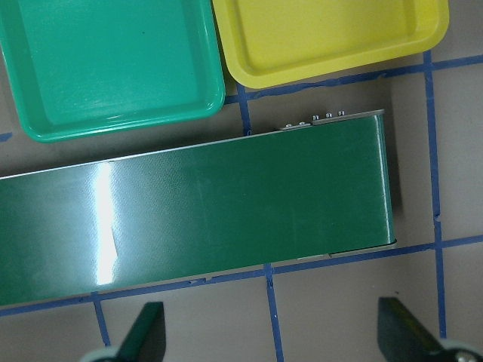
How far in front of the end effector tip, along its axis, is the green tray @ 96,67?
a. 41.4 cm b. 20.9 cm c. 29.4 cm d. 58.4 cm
c.
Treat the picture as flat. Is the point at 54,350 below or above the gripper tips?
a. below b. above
a.
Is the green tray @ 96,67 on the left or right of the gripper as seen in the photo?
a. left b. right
a.
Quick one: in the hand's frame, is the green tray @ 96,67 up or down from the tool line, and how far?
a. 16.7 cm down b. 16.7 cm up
b.
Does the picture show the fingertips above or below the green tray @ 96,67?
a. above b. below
b.
